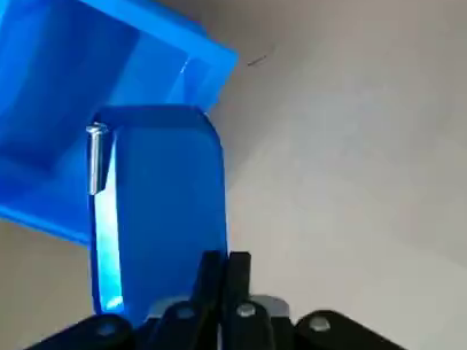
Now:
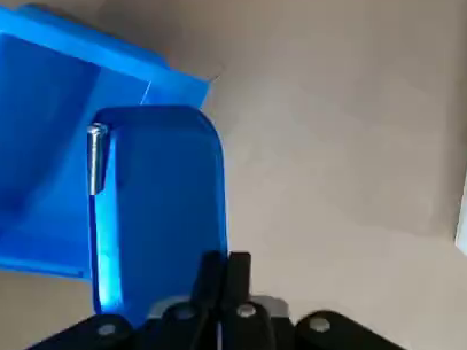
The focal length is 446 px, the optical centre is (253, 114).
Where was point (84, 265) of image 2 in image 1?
hidden
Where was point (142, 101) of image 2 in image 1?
[181, 74]
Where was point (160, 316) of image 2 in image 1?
on the gripper
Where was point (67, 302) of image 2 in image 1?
[88, 272]
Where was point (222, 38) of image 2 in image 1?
[272, 16]
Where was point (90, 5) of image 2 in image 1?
out of view
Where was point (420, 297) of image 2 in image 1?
out of view
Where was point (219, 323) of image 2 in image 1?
on the gripper
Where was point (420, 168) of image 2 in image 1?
out of view
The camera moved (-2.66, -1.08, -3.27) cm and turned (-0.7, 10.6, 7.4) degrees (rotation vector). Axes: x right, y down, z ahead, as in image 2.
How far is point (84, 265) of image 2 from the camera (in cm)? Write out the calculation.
Match in image 1: hidden, so can't triangulate
Depth ≈ 30.5 cm
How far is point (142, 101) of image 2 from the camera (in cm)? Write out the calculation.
Match in image 1: (181, 74)
Lens distortion: small
With the camera's turn undone = (181, 74) rotated by (0.7, -10.6, -7.4) degrees = (88, 82)
Disparity in x = 88 - 142 = -54 px
Pixels from centre = 88 - 253 = -165 px
Depth = (focal length · move right - pixels from centre · move ahead) / disparity = (446 · (-2.66) - (-165) · (-3.27)) / (-54) = (-1186.36 - 539.55) / (-54) = -1725.91 / (-54) = 32.0 cm
